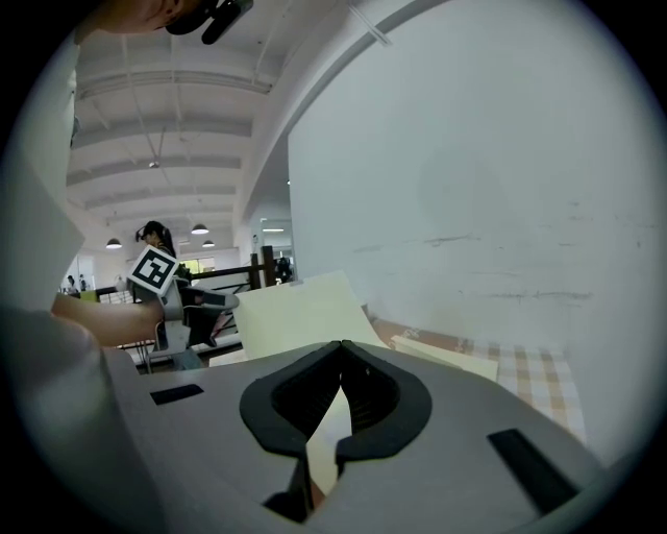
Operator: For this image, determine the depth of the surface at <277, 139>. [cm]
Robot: 117.4cm from the camera.
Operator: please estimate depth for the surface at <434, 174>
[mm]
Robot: Depth: 382mm.
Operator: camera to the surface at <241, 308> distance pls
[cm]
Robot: I'd say 27.3cm.
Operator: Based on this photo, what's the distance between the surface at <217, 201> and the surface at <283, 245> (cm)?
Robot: Around 267.1cm, point to point.
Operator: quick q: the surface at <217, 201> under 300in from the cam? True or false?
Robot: true
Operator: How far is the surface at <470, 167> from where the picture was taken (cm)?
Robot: Estimated at 29.9cm.
